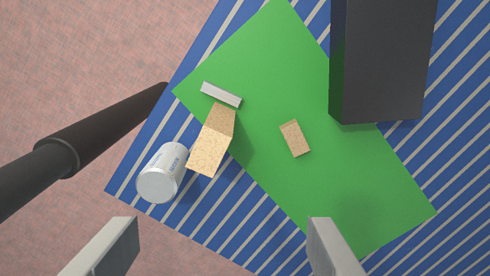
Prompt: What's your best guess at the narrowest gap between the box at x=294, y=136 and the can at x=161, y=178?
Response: about 18 centimeters

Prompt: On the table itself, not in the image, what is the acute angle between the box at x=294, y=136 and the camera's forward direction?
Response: about 27 degrees

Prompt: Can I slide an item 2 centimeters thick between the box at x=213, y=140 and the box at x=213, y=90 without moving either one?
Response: no

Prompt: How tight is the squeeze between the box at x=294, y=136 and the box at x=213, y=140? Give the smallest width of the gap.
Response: about 9 centimeters

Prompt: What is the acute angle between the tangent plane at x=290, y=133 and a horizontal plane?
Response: about 0 degrees

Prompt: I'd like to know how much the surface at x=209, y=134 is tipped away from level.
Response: about 0 degrees

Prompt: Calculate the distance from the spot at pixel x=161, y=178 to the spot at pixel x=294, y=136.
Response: about 24 centimeters

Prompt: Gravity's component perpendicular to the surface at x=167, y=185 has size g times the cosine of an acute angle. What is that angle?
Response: about 0 degrees

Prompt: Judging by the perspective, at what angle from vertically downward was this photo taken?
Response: about 20 degrees

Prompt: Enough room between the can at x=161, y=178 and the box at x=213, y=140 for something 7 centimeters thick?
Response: no

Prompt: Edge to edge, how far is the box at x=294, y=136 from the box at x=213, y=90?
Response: about 9 centimeters

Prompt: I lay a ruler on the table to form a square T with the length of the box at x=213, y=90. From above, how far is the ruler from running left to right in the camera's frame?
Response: about 64 degrees

